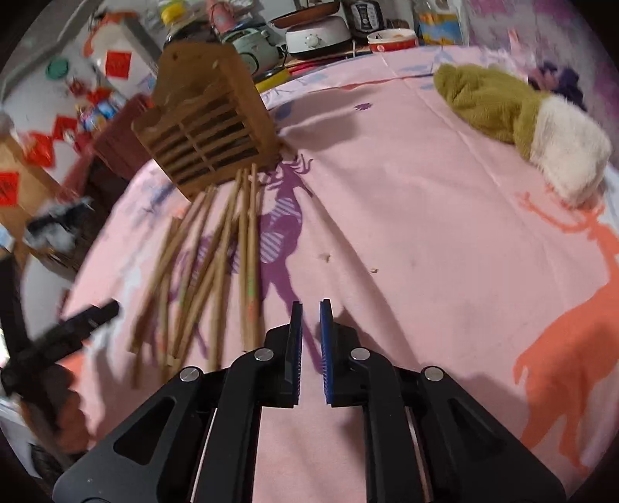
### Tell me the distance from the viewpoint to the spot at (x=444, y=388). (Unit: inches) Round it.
Around 2 in.

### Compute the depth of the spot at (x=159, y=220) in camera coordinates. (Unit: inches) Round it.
Around 12 in.

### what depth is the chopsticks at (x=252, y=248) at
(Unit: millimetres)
Around 184 mm.

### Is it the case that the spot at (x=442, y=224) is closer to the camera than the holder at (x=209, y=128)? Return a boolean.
True

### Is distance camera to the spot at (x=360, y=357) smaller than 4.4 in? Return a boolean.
True

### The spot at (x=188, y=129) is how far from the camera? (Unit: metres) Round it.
Around 0.21 m.

